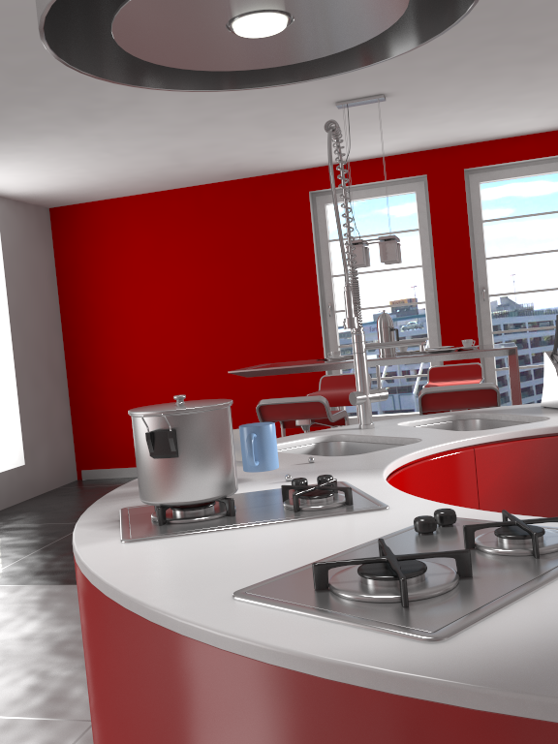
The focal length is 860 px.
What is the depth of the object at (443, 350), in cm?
505.0
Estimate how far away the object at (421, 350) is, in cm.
530.6
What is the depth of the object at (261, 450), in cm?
188.9
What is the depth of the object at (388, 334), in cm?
537.0
